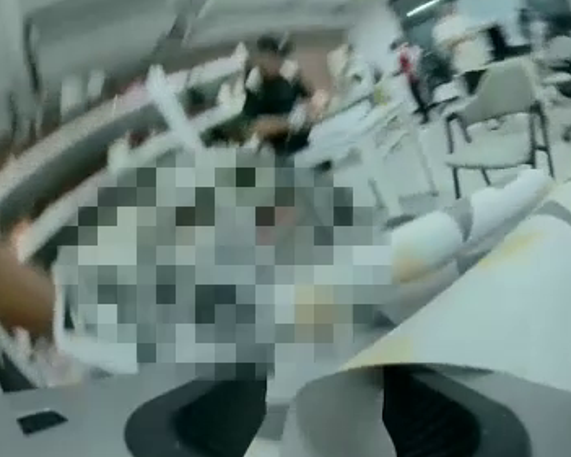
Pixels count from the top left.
Q1. In this image, which is closer: pixel (160, 148) or pixel (220, 140)?
A1. pixel (160, 148)

Q2. How much greater is the camera distance to pixel (259, 26) than to pixel (187, 140)?
A2. about 3 ft

Q3. Give me the range from the camera to pixel (152, 87).
A3. about 6 ft

Q4. Estimate the distance between the camera and pixel (373, 124).
A4. about 4 ft

Q5. Find the distance between pixel (212, 33) and the camera.
A5. about 9 ft

Q6. Based on this photo, what's the distance between pixel (259, 26) and pixel (373, 124)?
A6. about 11 ft

